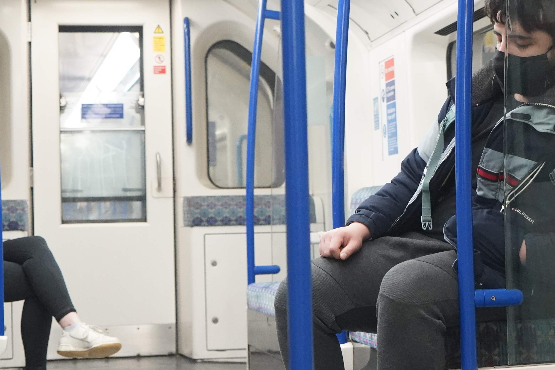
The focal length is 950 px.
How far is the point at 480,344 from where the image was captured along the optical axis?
7.38 feet

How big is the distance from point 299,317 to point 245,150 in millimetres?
4433

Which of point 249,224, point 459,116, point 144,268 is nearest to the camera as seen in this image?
point 459,116

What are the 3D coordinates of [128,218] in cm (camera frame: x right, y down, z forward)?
(-99, 22, 638)

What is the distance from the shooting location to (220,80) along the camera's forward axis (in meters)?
6.48

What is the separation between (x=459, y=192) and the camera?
2.17 meters

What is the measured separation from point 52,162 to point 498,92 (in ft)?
13.8

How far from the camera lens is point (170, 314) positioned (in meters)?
6.26

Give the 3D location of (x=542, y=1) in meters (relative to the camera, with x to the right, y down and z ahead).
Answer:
(0.64, -0.44, 2.25)

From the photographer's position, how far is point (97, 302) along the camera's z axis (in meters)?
6.18

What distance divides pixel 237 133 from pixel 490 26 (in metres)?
2.66

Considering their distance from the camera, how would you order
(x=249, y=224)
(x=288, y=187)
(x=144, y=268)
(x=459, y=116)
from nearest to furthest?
(x=288, y=187) < (x=459, y=116) < (x=249, y=224) < (x=144, y=268)

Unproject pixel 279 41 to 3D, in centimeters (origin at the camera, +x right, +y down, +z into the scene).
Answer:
(1, -34, 223)

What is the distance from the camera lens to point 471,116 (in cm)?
239

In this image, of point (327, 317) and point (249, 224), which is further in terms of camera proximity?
point (249, 224)

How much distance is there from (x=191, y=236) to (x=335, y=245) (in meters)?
3.65

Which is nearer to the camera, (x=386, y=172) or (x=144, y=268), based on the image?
(x=386, y=172)

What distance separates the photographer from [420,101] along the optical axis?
4.61 meters

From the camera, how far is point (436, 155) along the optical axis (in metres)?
2.50

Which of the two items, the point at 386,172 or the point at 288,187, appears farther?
the point at 386,172

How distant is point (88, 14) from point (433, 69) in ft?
8.89

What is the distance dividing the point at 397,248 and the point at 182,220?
382 cm

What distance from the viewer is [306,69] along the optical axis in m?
2.00
